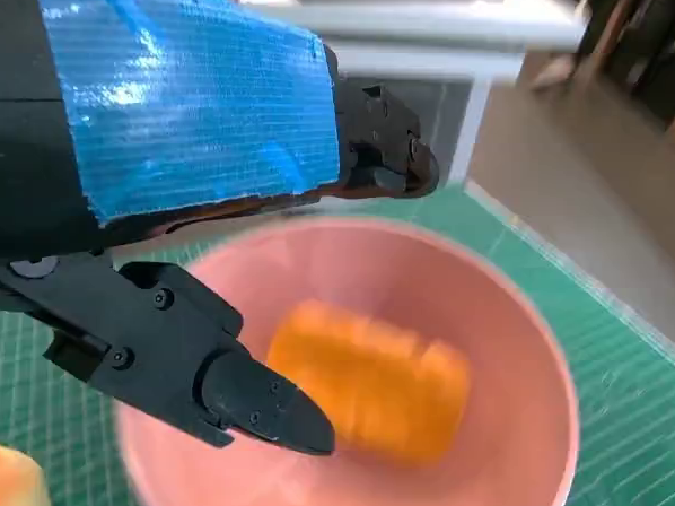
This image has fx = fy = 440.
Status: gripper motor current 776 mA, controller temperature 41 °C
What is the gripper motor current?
776 mA
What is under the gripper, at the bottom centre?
a pink bowl
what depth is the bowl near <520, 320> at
Roughly 23.5 cm.
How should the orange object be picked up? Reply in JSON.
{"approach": "from above", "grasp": "across its narrower side", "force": "gentle", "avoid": "hitting the rim around it"}
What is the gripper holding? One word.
nothing
